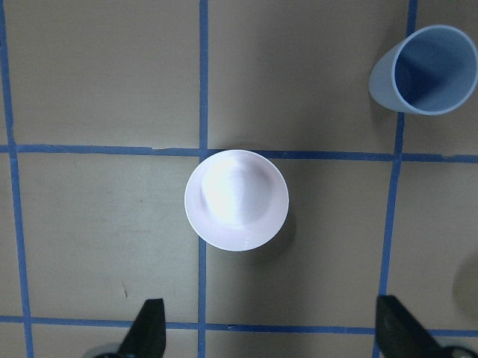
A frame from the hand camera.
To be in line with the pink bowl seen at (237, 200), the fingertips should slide 2 centimetres to the left.
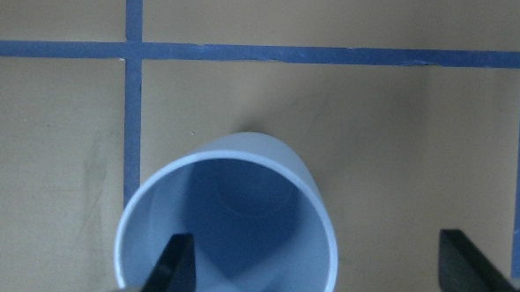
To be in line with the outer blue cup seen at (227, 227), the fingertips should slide 4 centimetres to the left.
